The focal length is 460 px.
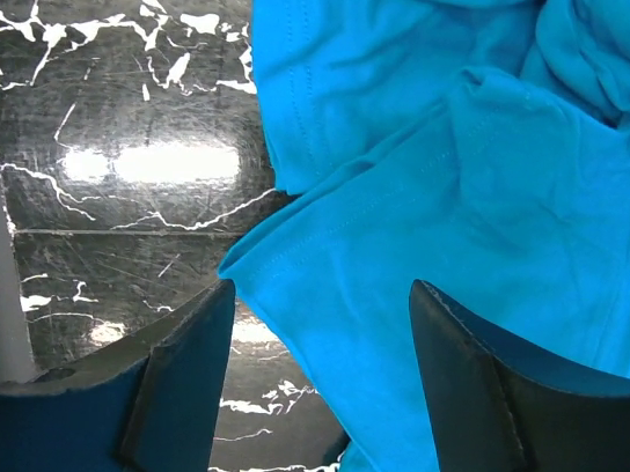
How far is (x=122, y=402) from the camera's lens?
0.070 meters

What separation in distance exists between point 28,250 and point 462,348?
0.190 meters

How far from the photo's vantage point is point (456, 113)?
0.156m

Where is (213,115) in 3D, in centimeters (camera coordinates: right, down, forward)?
(-4.2, -5.0, 18.6)

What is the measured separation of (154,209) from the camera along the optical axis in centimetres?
19.6

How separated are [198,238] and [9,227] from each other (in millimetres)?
82

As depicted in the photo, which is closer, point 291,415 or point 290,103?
point 290,103

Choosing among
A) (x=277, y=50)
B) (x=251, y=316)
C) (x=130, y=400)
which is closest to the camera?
(x=130, y=400)

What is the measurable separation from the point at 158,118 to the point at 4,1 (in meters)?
0.070

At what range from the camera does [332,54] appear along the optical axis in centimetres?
16.6

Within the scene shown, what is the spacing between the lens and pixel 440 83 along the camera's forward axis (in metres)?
0.177

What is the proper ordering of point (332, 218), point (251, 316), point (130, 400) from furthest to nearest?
point (251, 316) > point (332, 218) > point (130, 400)

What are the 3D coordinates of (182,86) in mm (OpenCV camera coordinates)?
(-53, -61, 183)

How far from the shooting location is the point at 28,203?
0.195m

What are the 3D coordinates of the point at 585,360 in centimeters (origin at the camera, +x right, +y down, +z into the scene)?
(10.9, 5.0, 18.0)

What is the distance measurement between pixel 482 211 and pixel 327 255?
6.7 cm

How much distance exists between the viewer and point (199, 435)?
0.111m

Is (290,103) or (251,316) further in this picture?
(251,316)

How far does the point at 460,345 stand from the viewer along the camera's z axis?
95 millimetres

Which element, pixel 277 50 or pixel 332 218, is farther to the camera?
pixel 332 218

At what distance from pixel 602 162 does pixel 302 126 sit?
10.8cm

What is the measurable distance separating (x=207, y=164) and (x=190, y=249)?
0.038m

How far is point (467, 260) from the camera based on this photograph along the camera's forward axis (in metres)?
0.191
